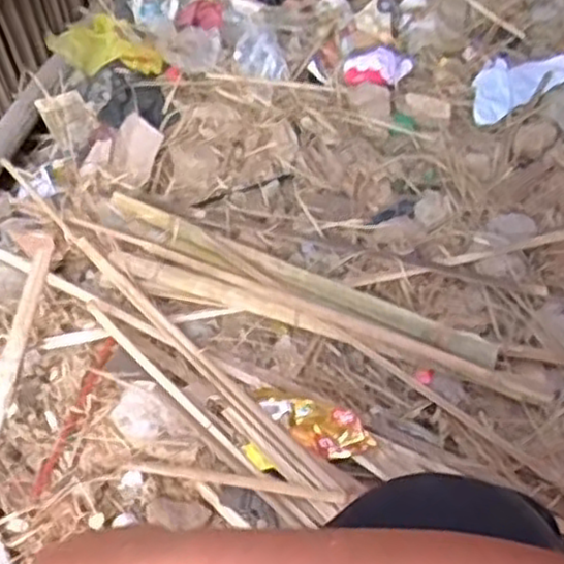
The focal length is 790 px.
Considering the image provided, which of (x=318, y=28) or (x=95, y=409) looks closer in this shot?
(x=95, y=409)

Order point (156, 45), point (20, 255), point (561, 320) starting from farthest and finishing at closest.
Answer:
1. point (156, 45)
2. point (20, 255)
3. point (561, 320)

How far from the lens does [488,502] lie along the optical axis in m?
0.46

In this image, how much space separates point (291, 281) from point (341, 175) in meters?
0.24

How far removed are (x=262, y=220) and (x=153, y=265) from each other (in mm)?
171

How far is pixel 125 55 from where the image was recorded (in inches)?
52.32

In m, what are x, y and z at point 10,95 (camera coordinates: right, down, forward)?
(-0.414, -0.281, 1.245)

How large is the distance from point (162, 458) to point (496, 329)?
43.7cm

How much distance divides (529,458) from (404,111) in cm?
57.2

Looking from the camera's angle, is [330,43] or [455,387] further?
[330,43]

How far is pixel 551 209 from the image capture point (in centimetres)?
110.3

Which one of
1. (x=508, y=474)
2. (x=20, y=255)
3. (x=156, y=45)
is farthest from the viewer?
(x=156, y=45)

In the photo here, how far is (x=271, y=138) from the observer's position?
1213mm

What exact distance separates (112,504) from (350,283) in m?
0.40

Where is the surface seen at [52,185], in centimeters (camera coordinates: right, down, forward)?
(-33.7, -13.9, 118.1)

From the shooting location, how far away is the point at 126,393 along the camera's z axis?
0.94m

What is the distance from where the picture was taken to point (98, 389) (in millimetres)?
950

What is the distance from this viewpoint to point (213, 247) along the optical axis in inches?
41.67

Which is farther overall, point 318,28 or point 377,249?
point 318,28

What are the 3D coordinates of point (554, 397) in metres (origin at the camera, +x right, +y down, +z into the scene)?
(0.317, 0.134, 0.913)

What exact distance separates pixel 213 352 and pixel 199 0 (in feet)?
2.39

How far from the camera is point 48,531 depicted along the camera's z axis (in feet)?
2.77

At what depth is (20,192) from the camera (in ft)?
3.85
